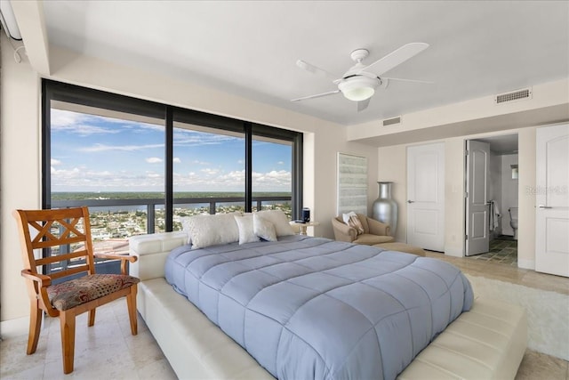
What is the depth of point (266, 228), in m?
2.979
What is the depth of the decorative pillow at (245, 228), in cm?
291.4
